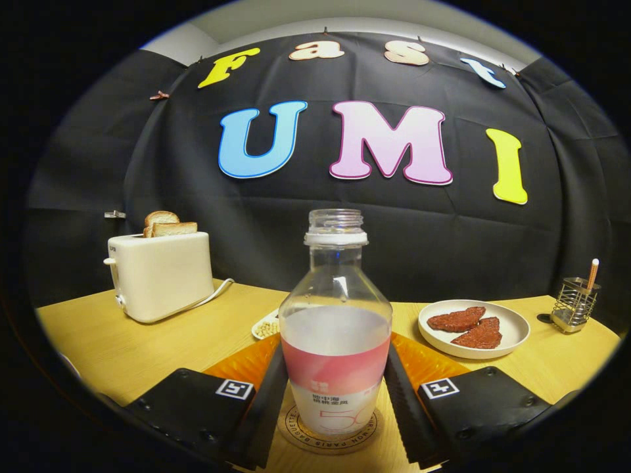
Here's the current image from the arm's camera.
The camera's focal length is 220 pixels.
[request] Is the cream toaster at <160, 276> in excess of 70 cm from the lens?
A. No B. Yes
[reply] A
